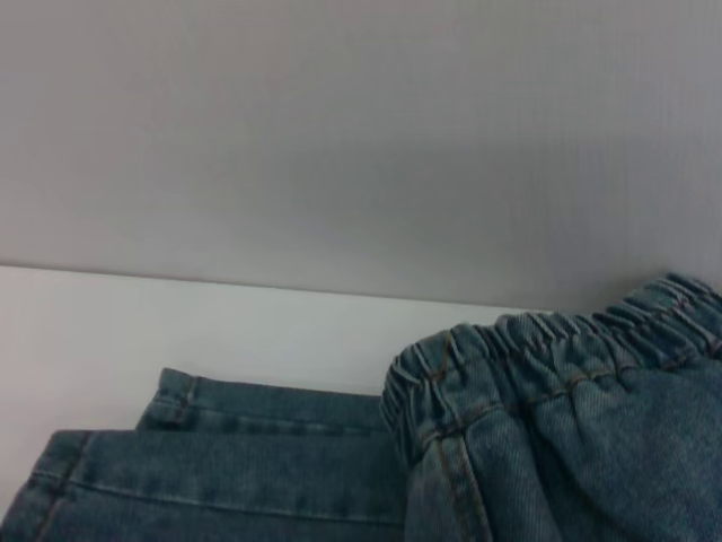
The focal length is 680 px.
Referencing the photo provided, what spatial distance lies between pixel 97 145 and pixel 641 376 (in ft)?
0.844

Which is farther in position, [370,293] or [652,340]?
[370,293]

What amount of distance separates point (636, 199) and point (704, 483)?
106mm

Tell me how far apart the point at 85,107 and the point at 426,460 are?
217 millimetres

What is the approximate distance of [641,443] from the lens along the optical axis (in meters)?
0.208

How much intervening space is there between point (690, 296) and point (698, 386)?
0.053m

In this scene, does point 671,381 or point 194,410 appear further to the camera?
point 194,410

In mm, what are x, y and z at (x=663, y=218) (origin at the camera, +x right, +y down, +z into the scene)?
(111, -20, 260)

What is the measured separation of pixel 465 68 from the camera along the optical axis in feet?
0.765

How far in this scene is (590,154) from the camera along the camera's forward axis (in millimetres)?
246

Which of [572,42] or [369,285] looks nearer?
[572,42]

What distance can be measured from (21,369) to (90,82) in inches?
6.85

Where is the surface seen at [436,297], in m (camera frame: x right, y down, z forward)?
(0.034, 0.012, 0.341)

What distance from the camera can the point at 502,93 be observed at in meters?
0.237

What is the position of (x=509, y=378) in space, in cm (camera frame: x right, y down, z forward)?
(4.8, 3.6, 23.1)

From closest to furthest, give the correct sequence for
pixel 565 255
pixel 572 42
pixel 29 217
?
pixel 572 42 < pixel 565 255 < pixel 29 217

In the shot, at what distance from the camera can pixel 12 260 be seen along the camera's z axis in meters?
0.442

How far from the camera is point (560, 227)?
0.279 meters

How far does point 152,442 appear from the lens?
313 mm

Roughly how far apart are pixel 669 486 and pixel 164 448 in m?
0.211

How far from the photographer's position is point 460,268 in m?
0.317

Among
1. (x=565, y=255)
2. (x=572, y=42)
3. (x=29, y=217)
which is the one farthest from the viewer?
(x=29, y=217)

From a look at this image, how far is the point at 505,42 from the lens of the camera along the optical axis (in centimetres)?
22.1
